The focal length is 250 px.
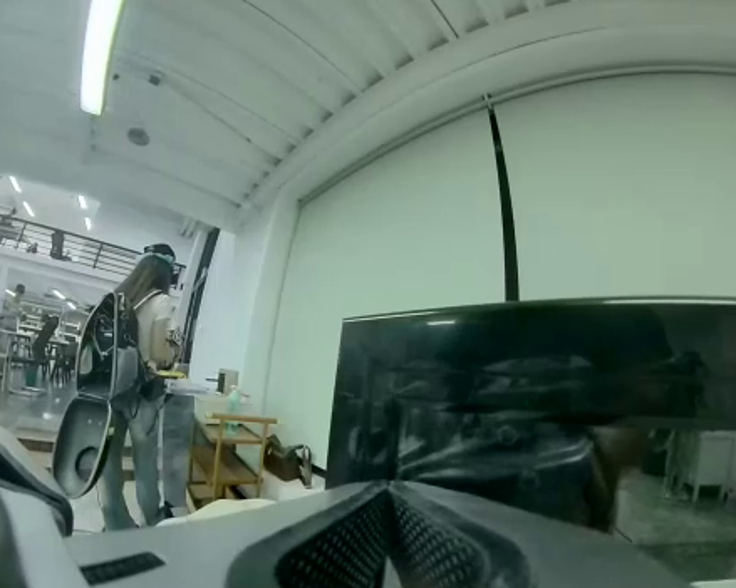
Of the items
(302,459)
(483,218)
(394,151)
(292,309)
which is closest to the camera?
(483,218)

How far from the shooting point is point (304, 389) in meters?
1.487

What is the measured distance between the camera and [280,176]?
7.361 ft

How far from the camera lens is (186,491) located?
118.5cm

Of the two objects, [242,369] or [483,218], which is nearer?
[483,218]

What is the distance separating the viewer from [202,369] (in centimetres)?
261.2

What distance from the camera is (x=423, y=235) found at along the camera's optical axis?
1239mm

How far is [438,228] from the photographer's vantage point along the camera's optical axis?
119.2 cm

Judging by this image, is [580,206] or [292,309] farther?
[292,309]

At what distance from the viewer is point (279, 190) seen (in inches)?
91.22

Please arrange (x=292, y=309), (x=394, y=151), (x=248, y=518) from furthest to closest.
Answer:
(x=292, y=309) → (x=394, y=151) → (x=248, y=518)

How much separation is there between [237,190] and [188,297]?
4.226 meters

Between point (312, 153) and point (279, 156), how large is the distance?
1.605ft

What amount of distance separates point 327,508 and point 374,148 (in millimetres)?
2023

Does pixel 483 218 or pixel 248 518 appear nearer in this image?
pixel 248 518

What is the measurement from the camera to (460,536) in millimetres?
48

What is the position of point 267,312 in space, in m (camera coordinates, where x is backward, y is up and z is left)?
(-1.970, -0.127, 0.796)

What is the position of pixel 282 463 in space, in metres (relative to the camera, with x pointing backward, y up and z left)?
(-1.215, -0.938, 0.517)

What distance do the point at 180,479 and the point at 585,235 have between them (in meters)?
2.575

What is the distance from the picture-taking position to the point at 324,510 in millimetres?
68

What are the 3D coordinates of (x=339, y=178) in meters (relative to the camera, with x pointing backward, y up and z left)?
(-2.001, 0.915, 0.230)

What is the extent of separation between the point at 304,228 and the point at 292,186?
43.2 centimetres

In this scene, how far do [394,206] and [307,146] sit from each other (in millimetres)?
1072
